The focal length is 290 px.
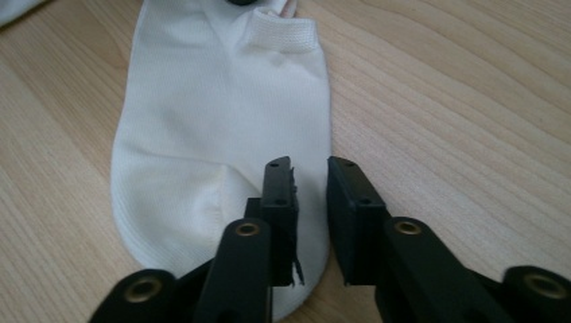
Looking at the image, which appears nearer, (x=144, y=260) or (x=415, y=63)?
(x=144, y=260)

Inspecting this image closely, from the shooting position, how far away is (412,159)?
116 mm

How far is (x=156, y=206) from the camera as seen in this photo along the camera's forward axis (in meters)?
0.092

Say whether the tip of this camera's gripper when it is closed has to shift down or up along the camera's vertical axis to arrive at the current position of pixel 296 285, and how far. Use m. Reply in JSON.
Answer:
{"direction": "down", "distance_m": 0.030}

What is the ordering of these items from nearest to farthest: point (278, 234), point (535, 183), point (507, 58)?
point (278, 234) < point (535, 183) < point (507, 58)

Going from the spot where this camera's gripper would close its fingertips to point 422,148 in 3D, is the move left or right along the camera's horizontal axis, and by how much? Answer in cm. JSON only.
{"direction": "right", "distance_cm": 4.6}

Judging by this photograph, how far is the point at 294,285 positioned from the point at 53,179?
0.109 meters

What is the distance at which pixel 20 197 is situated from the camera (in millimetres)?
118

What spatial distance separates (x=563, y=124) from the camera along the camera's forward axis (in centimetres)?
11.8

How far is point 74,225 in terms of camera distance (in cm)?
11.3

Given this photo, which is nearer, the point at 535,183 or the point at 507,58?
the point at 535,183

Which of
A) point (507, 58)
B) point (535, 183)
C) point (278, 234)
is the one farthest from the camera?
point (507, 58)

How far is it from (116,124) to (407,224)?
0.123 metres

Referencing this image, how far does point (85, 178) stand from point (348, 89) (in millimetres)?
117

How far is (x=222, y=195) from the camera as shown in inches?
3.61

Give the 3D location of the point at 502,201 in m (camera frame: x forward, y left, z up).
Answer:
(0.108, -0.081, -0.015)

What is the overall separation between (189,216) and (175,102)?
0.045m

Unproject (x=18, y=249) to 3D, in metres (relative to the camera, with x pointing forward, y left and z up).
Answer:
(0.111, 0.102, -0.034)

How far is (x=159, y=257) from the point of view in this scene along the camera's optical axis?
0.286 ft

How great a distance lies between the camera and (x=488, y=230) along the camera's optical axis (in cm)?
10.5

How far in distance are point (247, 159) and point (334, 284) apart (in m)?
0.051

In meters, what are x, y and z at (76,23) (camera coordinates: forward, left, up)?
(0.152, 0.109, 0.072)

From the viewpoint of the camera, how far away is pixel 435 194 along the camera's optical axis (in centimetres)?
11.1

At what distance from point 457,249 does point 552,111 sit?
7.4 centimetres

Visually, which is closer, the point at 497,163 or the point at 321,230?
the point at 321,230

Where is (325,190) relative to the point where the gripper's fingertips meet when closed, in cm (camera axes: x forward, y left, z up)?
(-1.9, -0.4, -0.3)

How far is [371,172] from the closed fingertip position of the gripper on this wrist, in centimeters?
2.5
